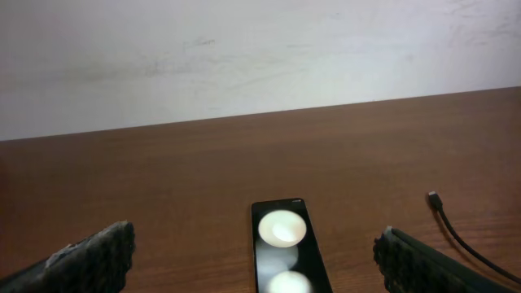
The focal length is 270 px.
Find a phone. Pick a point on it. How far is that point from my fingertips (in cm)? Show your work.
Where the fingertips would meet: at (258, 240), depth ≈ 9.5 cm
Phone: at (290, 268), depth ≈ 27.2 cm
Ahead = object depth − fingertip depth = 27.2 − 9.5 = 17.7 cm
Right of the fingertips ≈ 3.1 cm
Down from the fingertips ≈ 9.2 cm
Straight-line distance = √(ahead² + right² + down²) = √(17.7² + 3.1² + 9.2²) = 20.2 cm
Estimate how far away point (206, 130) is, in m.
0.582
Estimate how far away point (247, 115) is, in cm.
63.0
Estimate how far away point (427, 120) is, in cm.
53.6
